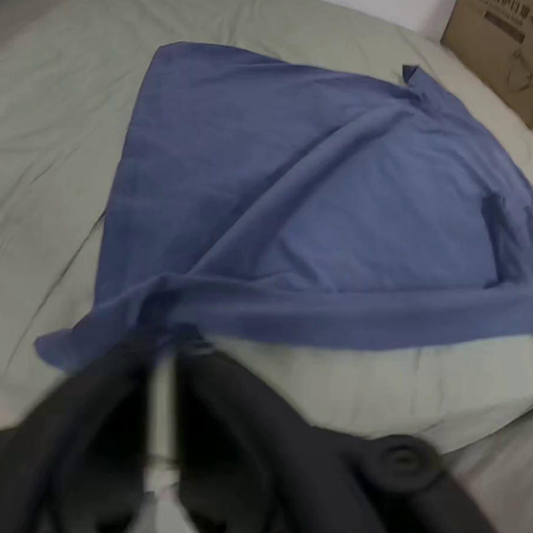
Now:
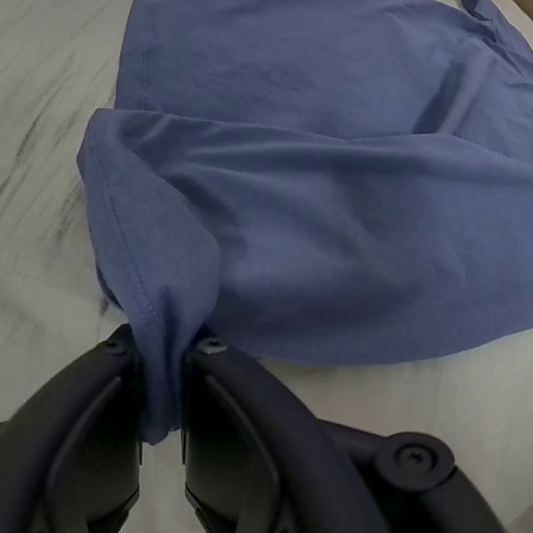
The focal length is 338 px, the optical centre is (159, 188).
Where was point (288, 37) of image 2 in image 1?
[237, 97]
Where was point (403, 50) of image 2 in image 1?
[320, 107]
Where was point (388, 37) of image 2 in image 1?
[311, 99]
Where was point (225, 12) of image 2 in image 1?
[201, 81]
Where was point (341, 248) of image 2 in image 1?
[240, 190]
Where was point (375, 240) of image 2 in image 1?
[263, 191]
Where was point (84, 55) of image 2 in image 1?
[114, 97]
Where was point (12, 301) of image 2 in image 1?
[65, 195]
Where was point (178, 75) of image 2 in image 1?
[166, 112]
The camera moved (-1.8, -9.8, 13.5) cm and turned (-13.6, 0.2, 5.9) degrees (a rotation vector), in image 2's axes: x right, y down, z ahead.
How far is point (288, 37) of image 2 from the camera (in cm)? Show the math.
Match in image 1: (237, 97)
Lens distortion: too large to triangulate
Depth ≈ 22.3 cm
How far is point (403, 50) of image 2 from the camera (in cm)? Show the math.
Match in image 1: (320, 107)
Lens distortion: too large to triangulate
Depth ≈ 22.2 cm
